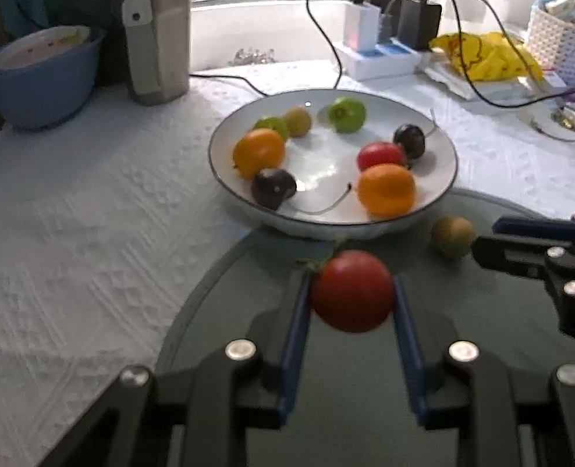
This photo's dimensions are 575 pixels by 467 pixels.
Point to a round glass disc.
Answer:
(229, 285)

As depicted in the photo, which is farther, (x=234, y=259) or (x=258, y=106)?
(x=258, y=106)

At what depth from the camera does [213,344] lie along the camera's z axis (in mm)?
175

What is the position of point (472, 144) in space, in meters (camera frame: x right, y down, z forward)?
(0.174, -0.083, 0.297)

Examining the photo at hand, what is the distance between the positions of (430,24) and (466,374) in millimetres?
442

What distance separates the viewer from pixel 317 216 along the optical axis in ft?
0.745

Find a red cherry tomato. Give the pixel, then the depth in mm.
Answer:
[351, 289], 106 mm

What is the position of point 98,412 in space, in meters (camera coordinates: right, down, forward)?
(-0.044, 0.041, 0.065)

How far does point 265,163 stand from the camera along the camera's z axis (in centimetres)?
23.8

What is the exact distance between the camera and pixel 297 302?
4.09 inches

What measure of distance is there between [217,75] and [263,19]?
1473mm

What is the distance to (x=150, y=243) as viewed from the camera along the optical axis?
0.724 feet

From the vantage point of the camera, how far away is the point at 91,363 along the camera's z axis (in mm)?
163

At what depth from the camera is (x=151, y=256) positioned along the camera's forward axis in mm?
214

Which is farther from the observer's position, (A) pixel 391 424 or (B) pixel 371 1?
(B) pixel 371 1

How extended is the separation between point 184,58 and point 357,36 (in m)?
0.203

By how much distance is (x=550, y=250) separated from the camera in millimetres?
112

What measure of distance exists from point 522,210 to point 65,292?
0.330m

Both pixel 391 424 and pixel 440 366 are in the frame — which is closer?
pixel 440 366
